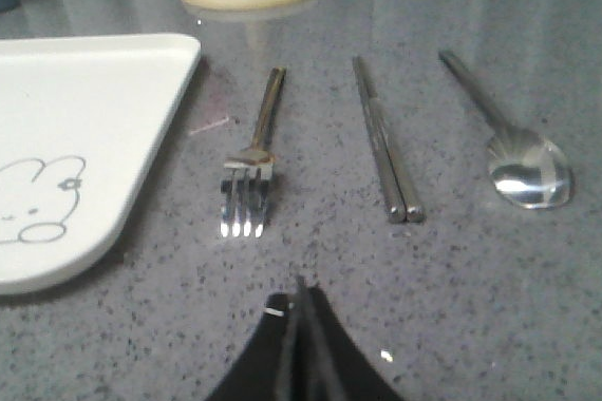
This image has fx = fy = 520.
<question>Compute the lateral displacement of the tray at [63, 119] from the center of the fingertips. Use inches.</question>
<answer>5.7 in to the left</answer>
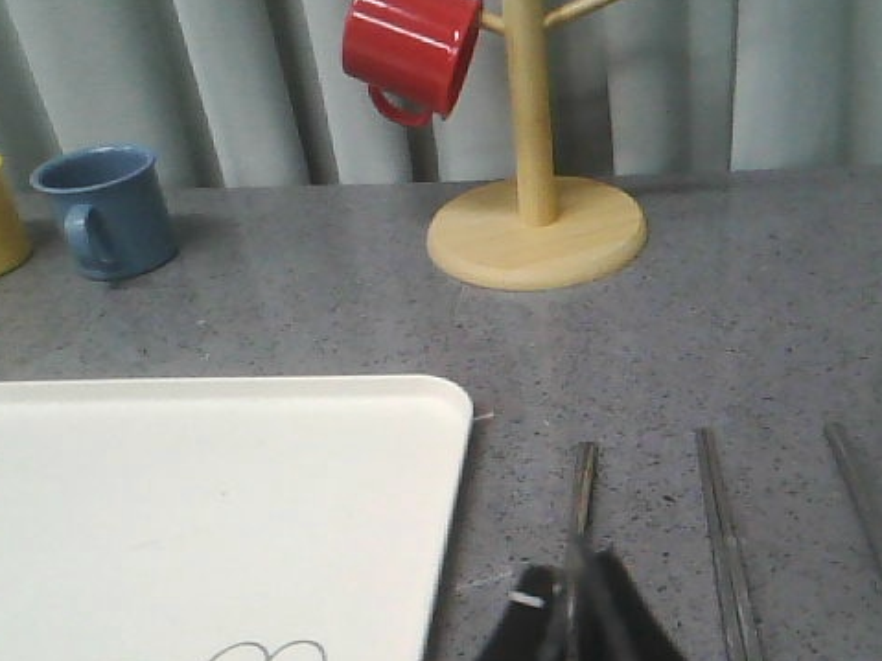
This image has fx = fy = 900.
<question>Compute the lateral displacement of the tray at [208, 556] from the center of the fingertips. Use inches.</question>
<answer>6.1 in to the left</answer>
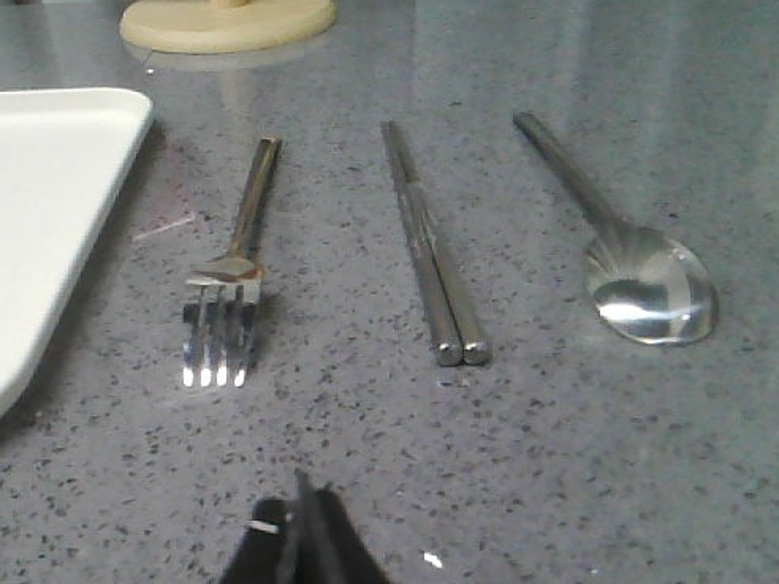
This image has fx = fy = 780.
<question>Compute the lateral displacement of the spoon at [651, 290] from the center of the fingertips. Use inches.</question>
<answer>4.2 in to the right</answer>
